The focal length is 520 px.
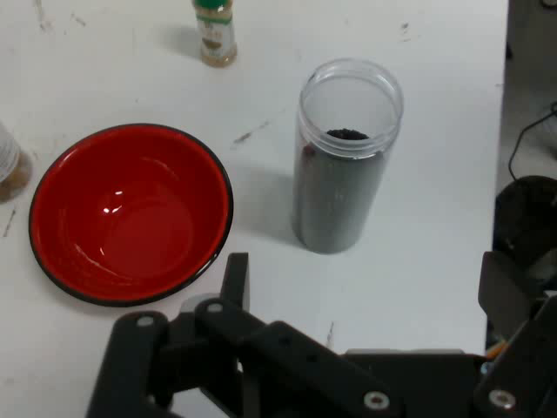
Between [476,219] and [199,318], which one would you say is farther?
[476,219]

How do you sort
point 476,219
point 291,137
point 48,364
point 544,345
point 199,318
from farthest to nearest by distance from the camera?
point 291,137, point 476,219, point 48,364, point 199,318, point 544,345

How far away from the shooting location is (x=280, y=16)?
57.4 centimetres

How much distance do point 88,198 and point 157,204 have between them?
5.7cm

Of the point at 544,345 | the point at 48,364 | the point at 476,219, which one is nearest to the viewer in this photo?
the point at 544,345

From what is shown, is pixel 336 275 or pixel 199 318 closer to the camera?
pixel 199 318

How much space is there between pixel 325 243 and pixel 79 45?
0.342 metres

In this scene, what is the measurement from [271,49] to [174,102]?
0.386 feet

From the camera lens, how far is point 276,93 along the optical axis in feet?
1.743

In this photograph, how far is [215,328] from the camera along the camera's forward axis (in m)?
0.129

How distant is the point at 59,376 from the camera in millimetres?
414

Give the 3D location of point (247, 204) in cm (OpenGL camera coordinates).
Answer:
(-2.9, 0.4, -47.9)

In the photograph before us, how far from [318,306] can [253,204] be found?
0.362 ft

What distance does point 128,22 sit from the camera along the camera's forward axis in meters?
0.571

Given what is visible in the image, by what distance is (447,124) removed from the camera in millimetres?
512

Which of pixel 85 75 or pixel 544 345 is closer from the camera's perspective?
pixel 544 345

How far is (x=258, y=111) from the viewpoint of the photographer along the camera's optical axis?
52.2cm

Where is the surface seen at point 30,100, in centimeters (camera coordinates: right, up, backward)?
(-24.8, 10.8, -52.9)

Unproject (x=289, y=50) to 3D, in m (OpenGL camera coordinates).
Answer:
(0.011, 0.166, -0.554)

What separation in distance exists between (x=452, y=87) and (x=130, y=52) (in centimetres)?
33.2

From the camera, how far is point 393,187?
1.586 ft

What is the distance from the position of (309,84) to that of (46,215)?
23.9 cm

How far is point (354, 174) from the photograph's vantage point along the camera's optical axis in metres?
0.331
